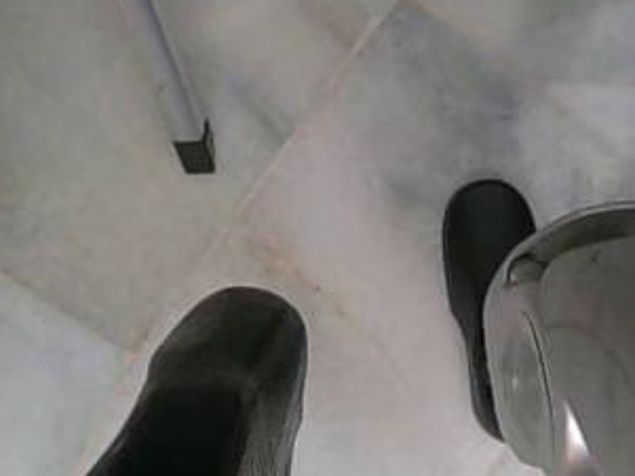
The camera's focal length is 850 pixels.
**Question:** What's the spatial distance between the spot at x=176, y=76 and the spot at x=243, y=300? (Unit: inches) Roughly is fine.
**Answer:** approx. 18 in

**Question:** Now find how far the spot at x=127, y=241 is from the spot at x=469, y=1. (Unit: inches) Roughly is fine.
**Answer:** approx. 12 in

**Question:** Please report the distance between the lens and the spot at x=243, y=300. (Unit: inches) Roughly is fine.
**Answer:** approx. 4 in

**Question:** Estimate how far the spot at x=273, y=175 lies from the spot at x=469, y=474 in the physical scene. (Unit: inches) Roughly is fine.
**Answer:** approx. 10 in

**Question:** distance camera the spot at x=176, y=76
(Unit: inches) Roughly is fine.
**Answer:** approx. 21 in

